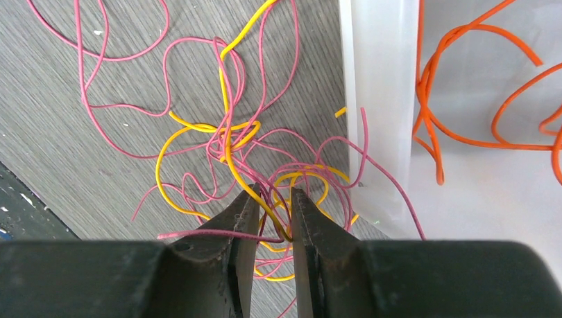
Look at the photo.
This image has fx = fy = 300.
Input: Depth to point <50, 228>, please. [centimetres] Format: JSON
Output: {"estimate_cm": 23.0}
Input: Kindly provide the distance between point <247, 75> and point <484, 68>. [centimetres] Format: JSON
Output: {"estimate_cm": 10.4}
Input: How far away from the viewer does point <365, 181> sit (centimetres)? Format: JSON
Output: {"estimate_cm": 12.3}
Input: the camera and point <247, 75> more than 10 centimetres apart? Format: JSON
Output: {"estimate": true}
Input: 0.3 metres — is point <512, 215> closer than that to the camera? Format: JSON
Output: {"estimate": true}
